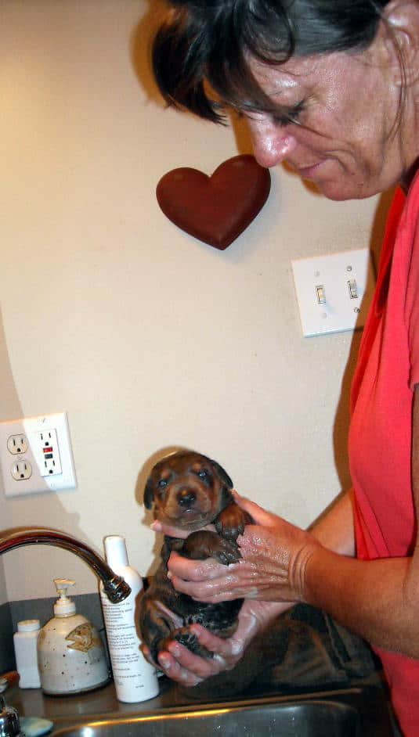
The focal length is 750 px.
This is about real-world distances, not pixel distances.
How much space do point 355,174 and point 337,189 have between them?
4 cm

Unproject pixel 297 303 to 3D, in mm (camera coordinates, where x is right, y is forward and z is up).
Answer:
(149, 1280, 110)

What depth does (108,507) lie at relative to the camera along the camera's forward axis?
129cm

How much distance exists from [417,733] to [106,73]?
113 cm

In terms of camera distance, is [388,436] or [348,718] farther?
[348,718]

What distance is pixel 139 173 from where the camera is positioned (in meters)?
1.32

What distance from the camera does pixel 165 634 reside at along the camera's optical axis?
997mm

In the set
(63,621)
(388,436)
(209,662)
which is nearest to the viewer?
(388,436)

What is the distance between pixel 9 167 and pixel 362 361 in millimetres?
763

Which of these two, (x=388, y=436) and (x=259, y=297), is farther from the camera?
(x=259, y=297)

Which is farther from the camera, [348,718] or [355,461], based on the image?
[348,718]

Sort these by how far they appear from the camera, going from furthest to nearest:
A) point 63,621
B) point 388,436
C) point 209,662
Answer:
point 63,621
point 209,662
point 388,436

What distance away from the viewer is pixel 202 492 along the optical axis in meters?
0.99

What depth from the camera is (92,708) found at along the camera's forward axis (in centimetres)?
109

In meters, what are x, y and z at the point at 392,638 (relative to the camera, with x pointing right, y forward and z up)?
(0.17, 0.70, -0.25)

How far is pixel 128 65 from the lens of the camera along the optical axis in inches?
52.6

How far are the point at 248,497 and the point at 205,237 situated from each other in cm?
44

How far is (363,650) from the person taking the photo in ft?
3.67

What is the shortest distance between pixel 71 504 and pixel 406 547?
0.65 metres

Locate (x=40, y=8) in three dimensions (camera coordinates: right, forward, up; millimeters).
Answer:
(-300, 1338, 639)

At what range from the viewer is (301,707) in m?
1.03

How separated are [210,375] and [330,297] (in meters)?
0.24

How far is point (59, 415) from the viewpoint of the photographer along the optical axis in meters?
1.28
